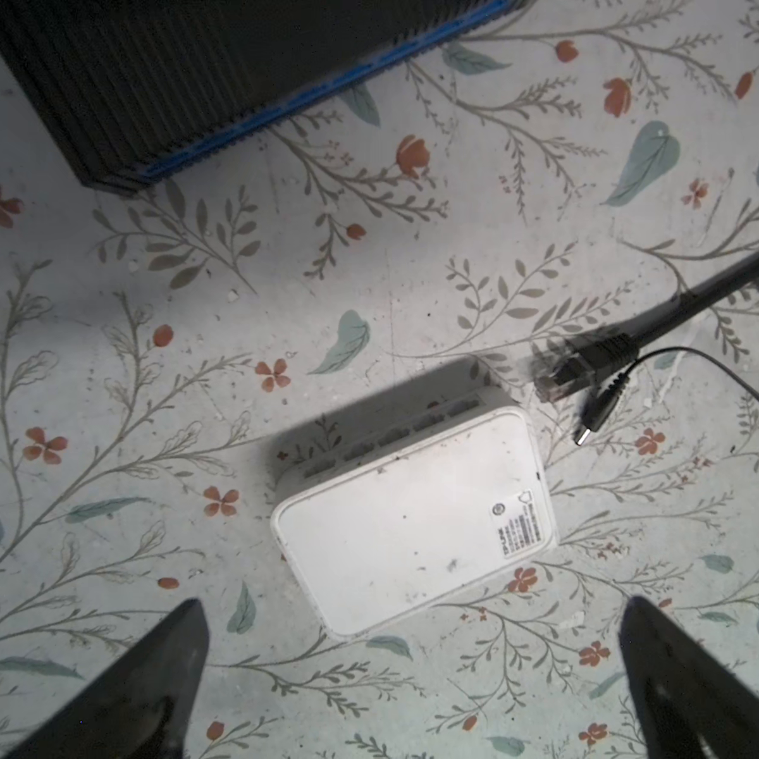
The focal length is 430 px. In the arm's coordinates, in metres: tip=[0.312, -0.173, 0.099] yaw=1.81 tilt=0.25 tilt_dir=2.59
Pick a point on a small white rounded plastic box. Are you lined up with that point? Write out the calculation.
Small white rounded plastic box: pixel (413, 506)
Going straight down, the gripper lands at: (375, 474)
Error right in the image ≈ 0.014 m
Error up in the image ≈ -0.015 m
Image right, in the arm's axes = (cos(yaw), sin(yaw)) = (cos(1.81), sin(1.81)) = (-0.237, 0.972)
Image up, in the arm's axes = (-sin(yaw), cos(yaw)) = (-0.972, -0.237)
Move = error right × image right + error up × image up = 0.014 × (-0.237, 0.972) + (-0.015) × (-0.972, -0.237) = (0.011, 0.017) m
Goal = tip + move = (0.312, -0.173) + (0.011, 0.017) = (0.323, -0.156) m
Length of the move = √(0.011² + 0.017²) = 0.02025 m
Lined up (within 0.02 m)? 0.02025 ≥ 0.02, so no
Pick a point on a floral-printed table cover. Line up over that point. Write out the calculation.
Floral-printed table cover: pixel (68, 342)
Going straight down, the gripper lands at: (375, 474)
Error right in the image ≈ -0.101 m
Error up in the image ≈ 0.047 m
Image right, in the arm's axes = (cos(yaw), sin(yaw)) = (cos(1.81), sin(1.81)) = (-0.237, 0.972)
Image up, in the arm's axes = (-sin(yaw), cos(yaw)) = (-0.972, -0.237)
Move = error right × image right + error up × image up = -0.101 × (-0.237, 0.972) + 0.047 × (-0.972, -0.237) = (-0.022, -0.109) m
Goal = tip + move = (0.312, -0.173) + (-0.022, -0.109) = (0.290, -0.282) m
Length of the move = √((-0.022)² + (-0.109)²) = 0.111 m
Lined up before moving (within 0.02 m)? 0.111 ≥ 0.02, so no
